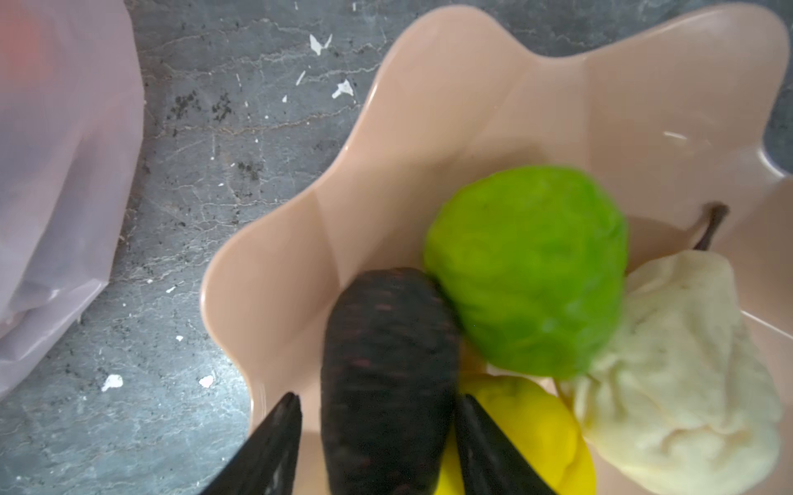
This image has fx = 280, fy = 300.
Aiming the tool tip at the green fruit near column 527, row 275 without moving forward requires 5.0 cm to the right and 3.9 cm up.
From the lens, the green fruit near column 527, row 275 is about 9.1 cm away.
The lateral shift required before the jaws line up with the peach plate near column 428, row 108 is 1.8 cm to the right.
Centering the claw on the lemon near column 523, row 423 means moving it 5.2 cm to the right and 0.9 cm down.
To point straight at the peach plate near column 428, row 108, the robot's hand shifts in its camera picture up.
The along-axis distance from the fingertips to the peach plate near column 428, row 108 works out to 4.3 cm.
